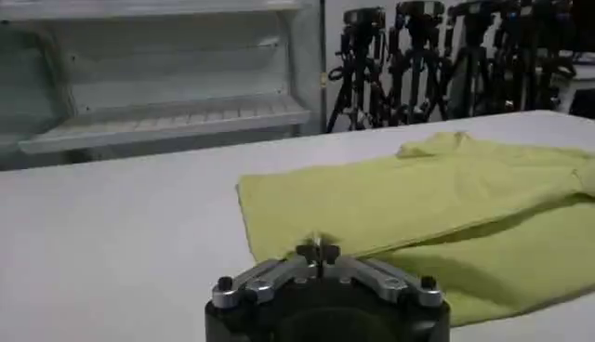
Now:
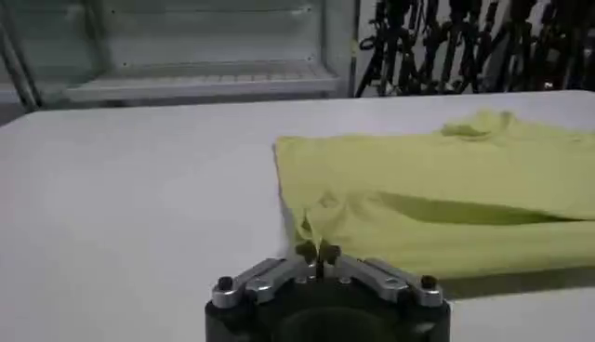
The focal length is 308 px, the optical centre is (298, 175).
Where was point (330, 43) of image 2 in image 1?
[299, 76]
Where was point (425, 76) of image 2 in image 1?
[393, 102]
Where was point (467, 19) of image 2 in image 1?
[427, 46]
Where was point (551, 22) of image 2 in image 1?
[503, 46]
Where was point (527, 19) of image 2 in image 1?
[481, 44]
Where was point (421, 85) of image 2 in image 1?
[391, 110]
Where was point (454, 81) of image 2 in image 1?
[421, 104]
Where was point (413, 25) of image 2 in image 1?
[377, 55]
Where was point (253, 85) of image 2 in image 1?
[224, 124]
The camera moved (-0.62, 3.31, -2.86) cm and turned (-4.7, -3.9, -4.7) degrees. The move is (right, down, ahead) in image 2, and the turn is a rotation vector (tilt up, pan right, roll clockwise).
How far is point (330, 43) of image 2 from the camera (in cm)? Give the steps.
Match in image 1: (299, 76)
Lens distortion: small
With the camera's turn undone = (299, 76) rotated by (4.7, 3.9, 4.7) degrees = (330, 48)
Parallax in y = 48 - 43 = 5 px, too small to triangulate
Depth: about 113.4 cm
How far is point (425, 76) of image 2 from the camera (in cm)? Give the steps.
Match in image 1: (393, 102)
Lens distortion: small
With the camera's turn undone = (393, 102) rotated by (4.7, 3.9, 4.7) degrees = (426, 82)
Parallax in y = 82 - 76 = 6 px, too small to triangulate
Depth: about 124.6 cm
